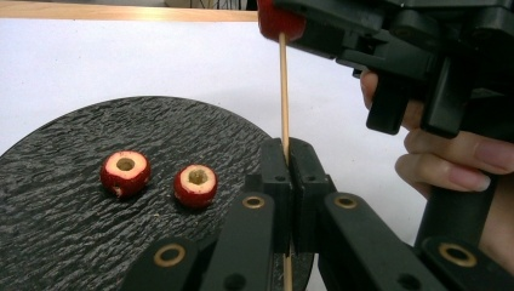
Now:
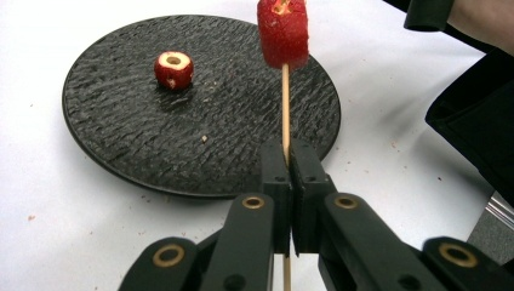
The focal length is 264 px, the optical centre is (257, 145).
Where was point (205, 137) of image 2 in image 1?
hidden
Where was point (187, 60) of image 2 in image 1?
[143, 163]
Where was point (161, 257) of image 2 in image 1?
on the gripper
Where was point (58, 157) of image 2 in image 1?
out of view
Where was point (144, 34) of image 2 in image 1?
[105, 118]
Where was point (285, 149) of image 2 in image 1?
on the gripper
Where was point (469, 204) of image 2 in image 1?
out of view
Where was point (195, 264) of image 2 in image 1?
on the gripper
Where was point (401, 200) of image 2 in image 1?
out of view
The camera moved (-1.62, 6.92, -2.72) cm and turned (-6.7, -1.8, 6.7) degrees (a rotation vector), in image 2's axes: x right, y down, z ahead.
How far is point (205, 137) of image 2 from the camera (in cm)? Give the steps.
In image 1: hidden, so can't triangulate
Depth ≈ 18.6 cm
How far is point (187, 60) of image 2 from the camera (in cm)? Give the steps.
In image 1: (143, 163)
Lens distortion: small
With the camera's turn undone = (143, 163) rotated by (6.7, 1.8, -6.7) degrees = (154, 145)
Parallax in y = 145 − 60 = 85 px
Pixels from centre = 145 − 145 = 0 px
Depth = (focal length × move down − pixels from centre × move ahead) ÷ parallax = (264 × 6.92 − 0 × (-2.72)) ÷ 85 = (1826.88 − 0) ÷ 85 = 1826.88 ÷ 85 = 21.5 cm
